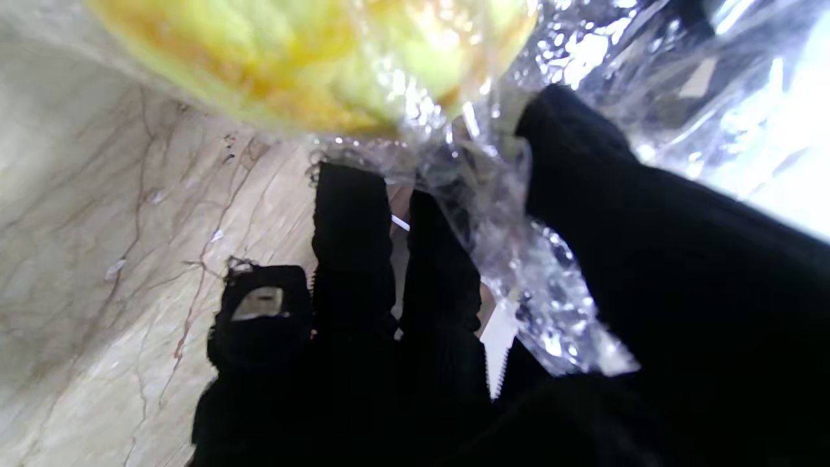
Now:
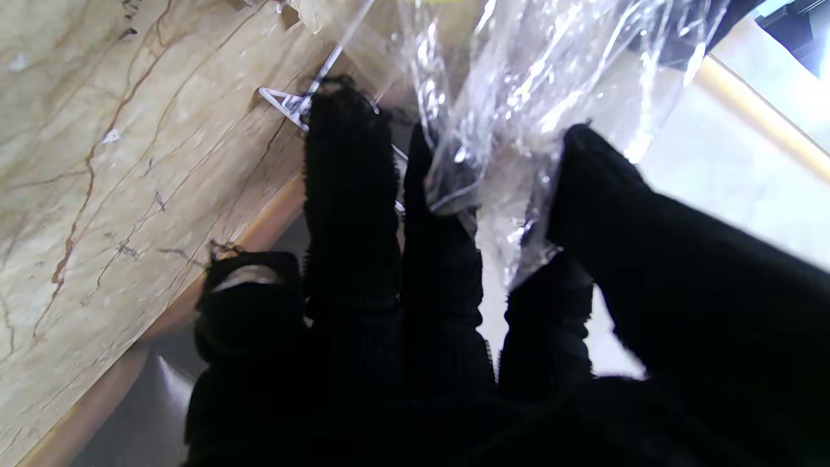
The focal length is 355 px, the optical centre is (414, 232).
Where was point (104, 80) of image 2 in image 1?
[213, 195]
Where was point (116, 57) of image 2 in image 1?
[221, 176]
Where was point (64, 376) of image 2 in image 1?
[180, 438]
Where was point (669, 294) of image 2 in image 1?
on the gripper
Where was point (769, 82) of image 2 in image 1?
out of view
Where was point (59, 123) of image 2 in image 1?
[182, 234]
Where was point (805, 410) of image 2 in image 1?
on the gripper
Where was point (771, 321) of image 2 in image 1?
on the gripper
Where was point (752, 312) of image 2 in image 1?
on the gripper
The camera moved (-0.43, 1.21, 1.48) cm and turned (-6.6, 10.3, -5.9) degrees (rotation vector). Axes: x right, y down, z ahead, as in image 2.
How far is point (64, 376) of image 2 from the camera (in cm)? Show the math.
In image 1: (180, 438)
Lens distortion: small
Corrected for the turn = (180, 438) rotated by (6.6, -10.3, 5.9) degrees = (72, 383)
Disparity in x = 72 − 64 = 8 px, too small to triangulate
Depth by eye ≈ 31.5 cm
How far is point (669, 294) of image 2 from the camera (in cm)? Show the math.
In image 1: it moves with the camera, so can't triangulate
Depth by eye ≈ 5.7 cm
